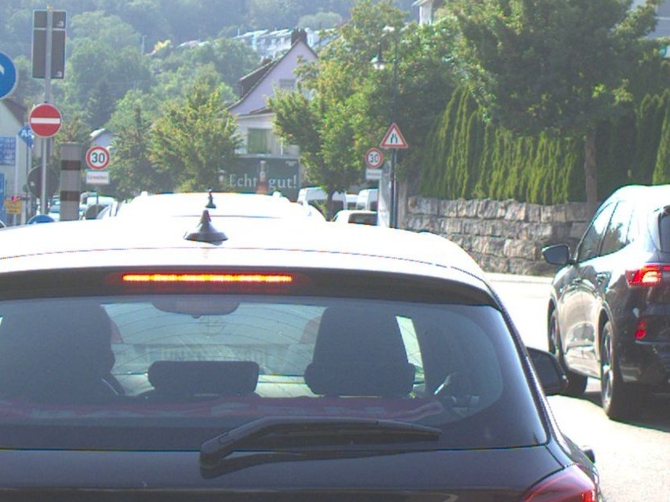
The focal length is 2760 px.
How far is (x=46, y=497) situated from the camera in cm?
494

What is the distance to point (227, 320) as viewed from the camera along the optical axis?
5124 mm

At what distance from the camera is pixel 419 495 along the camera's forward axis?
4903 millimetres

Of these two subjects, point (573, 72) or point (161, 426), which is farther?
point (573, 72)

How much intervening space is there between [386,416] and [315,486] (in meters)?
0.45

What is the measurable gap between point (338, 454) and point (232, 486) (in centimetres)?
20

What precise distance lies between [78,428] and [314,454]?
580mm

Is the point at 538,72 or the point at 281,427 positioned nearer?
the point at 281,427

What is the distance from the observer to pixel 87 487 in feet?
16.2

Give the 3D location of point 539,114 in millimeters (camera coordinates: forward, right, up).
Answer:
(61989, 4570, 3028)

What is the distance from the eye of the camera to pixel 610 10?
62.3 meters

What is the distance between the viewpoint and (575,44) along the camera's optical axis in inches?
2413

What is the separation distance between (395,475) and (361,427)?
19.0 inches

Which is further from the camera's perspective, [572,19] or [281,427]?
[572,19]

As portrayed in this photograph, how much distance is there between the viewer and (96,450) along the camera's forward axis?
16.3 feet

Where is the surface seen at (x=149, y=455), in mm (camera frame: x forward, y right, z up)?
(4966, -333, -366)

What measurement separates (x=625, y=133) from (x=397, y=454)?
60994 millimetres

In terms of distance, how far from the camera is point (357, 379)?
5.81 metres

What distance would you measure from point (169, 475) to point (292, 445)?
0.23 meters

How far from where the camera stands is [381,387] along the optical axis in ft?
17.8

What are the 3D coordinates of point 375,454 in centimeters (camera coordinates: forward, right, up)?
(501, 7, -37)
